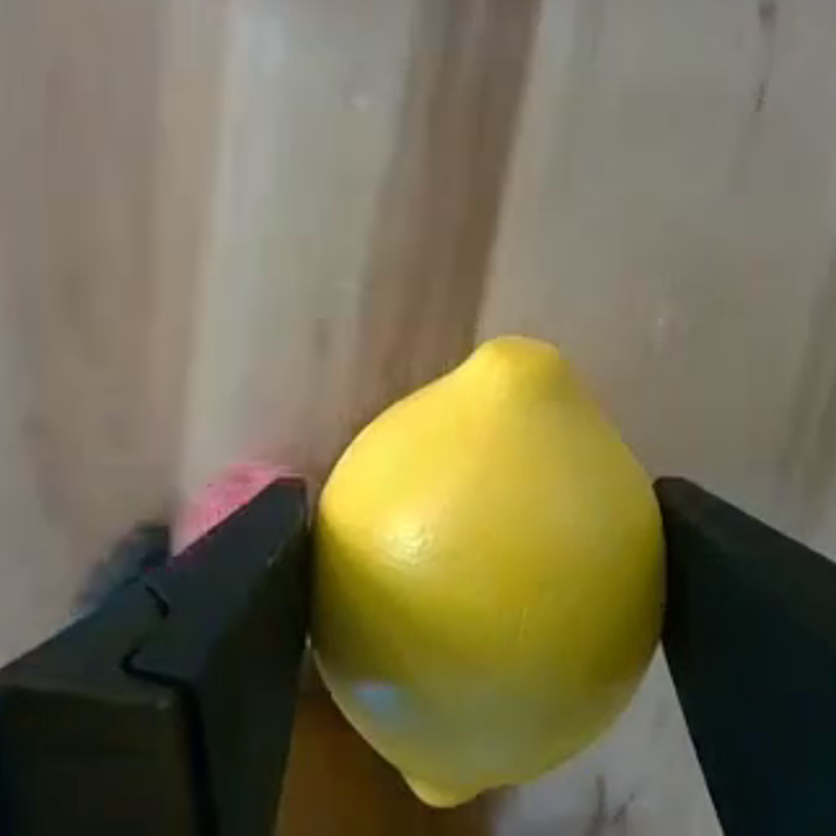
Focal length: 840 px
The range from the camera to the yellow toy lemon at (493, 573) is 8.7cm.
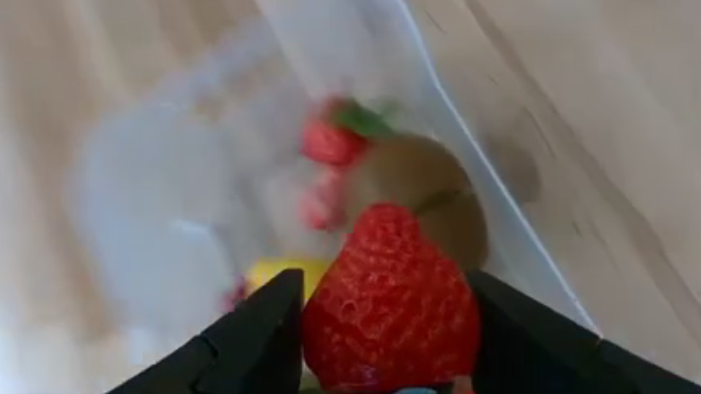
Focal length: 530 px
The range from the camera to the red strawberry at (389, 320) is 8.7cm.
